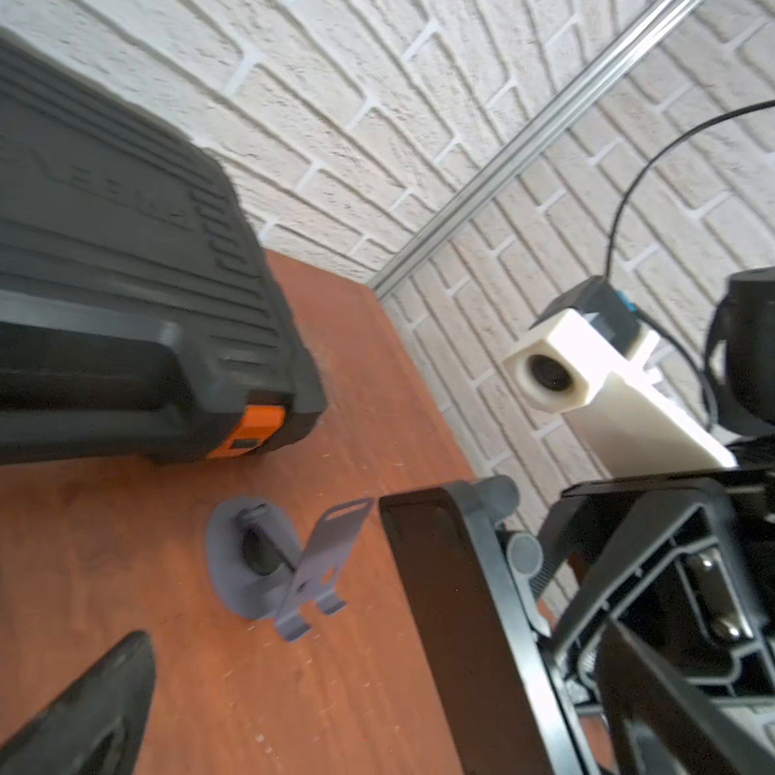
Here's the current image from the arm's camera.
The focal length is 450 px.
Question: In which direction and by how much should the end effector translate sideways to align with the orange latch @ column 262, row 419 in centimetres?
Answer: Close to 8.0 centimetres to the left.

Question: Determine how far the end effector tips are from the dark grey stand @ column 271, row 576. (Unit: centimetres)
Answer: Looks like 24.7 centimetres.

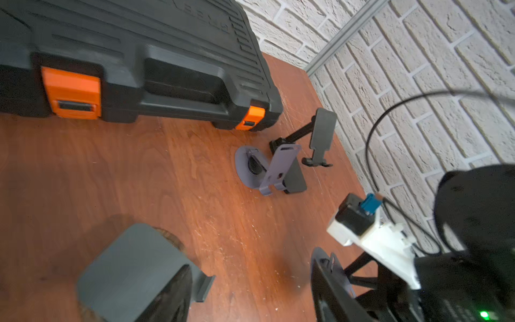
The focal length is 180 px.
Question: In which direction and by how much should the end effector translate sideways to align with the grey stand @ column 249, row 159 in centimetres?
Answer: Close to 0.8 centimetres to the left.

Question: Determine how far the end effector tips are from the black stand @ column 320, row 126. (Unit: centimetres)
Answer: Looks like 28.1 centimetres.

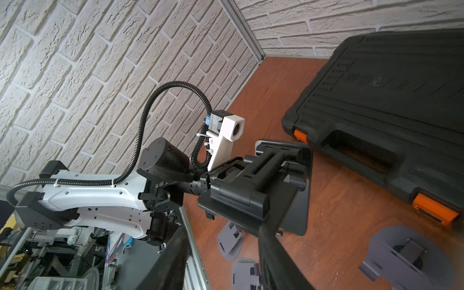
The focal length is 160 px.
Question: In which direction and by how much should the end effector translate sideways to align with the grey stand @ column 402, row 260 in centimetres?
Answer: Close to 22.9 centimetres to the right.

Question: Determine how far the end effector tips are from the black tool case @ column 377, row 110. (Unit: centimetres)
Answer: Looks like 35.2 centimetres.

